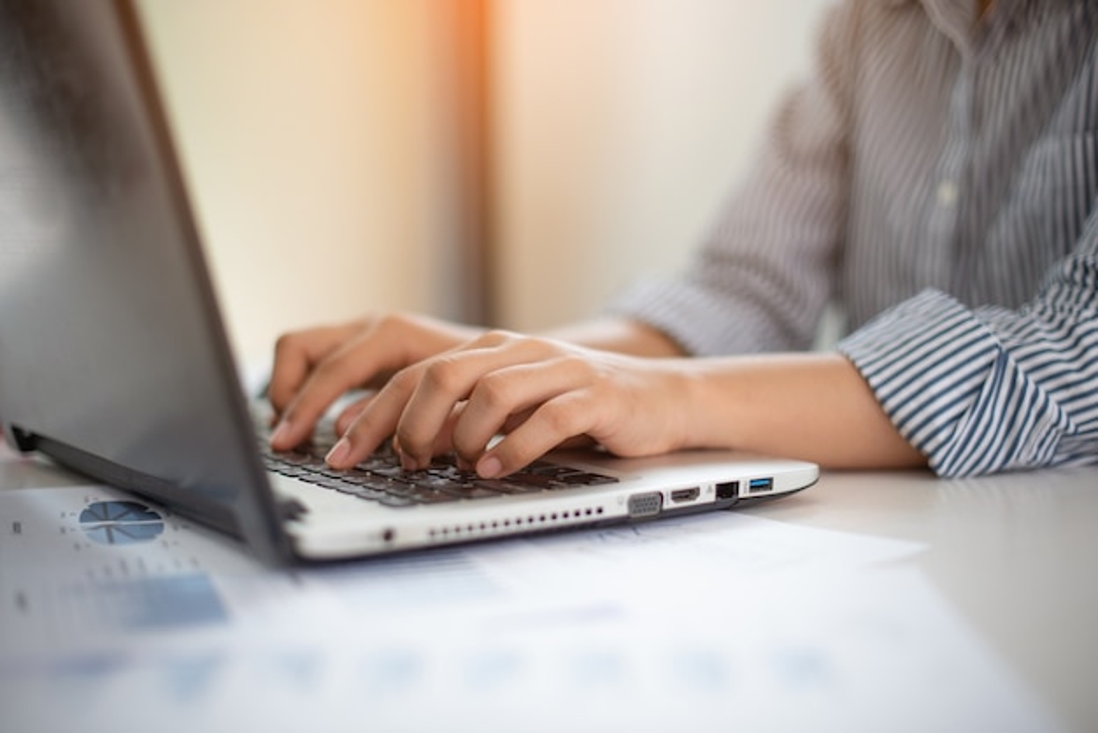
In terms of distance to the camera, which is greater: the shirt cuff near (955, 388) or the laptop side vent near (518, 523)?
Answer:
The shirt cuff
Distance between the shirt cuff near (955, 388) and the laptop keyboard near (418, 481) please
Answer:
Approx. 28 centimeters
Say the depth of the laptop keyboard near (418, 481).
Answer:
Approx. 71 centimeters
